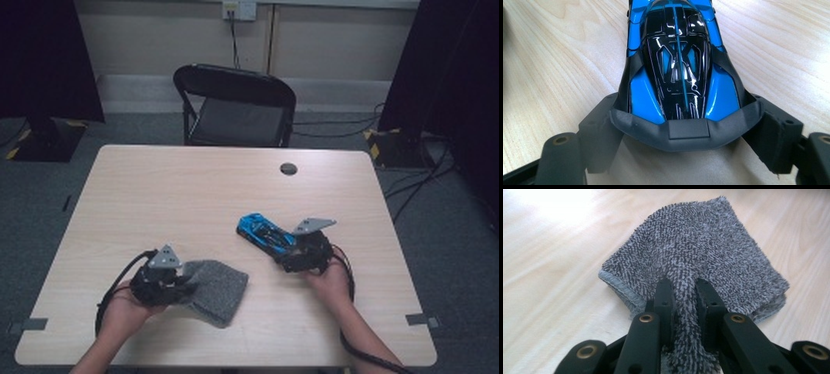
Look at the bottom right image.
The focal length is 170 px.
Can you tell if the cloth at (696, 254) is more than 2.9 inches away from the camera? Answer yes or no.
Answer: yes
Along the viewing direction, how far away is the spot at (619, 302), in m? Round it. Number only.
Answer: 0.15
